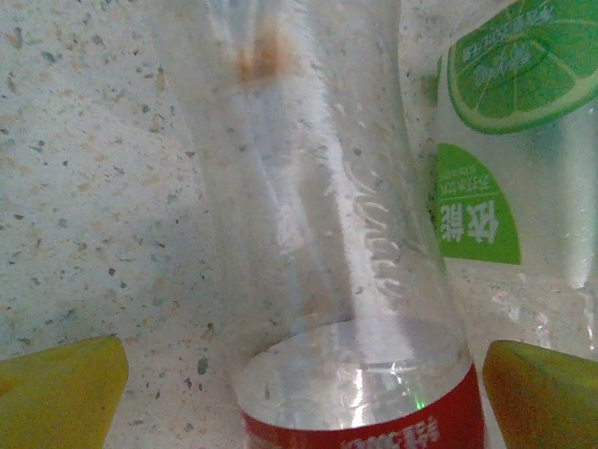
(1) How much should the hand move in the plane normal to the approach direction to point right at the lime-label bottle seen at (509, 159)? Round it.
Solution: To line the gripper up with the lime-label bottle seen at (509, 159) in its own frame, it should move 6 cm right and 4 cm up.
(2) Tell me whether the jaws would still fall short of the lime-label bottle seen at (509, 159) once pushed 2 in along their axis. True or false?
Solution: false
